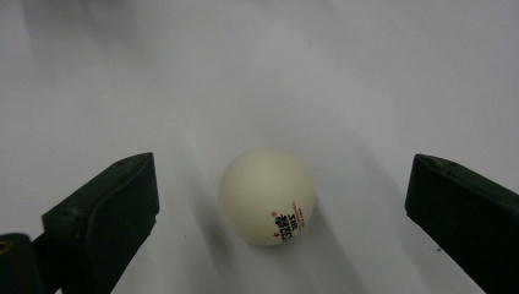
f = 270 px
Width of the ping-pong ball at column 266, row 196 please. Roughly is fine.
I'd estimate 4 centimeters.
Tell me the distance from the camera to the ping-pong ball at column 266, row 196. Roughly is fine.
It's about 9 centimeters away.
